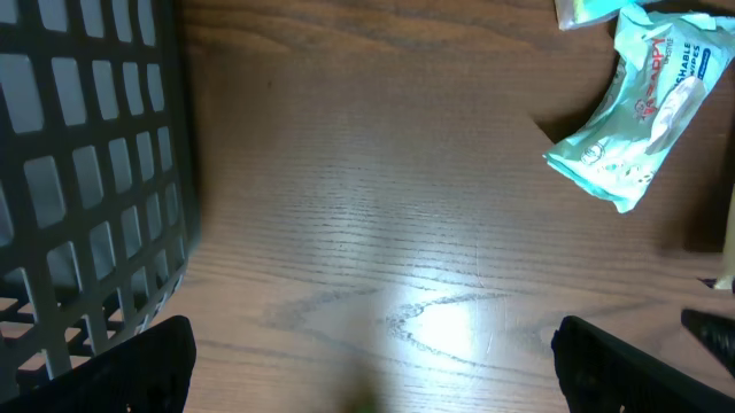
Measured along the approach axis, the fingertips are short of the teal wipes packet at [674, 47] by 14.4 cm.
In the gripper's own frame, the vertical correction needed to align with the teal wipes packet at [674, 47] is 6.2 cm up.
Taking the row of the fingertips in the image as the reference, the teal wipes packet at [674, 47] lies above it.
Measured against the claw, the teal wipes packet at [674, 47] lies right.
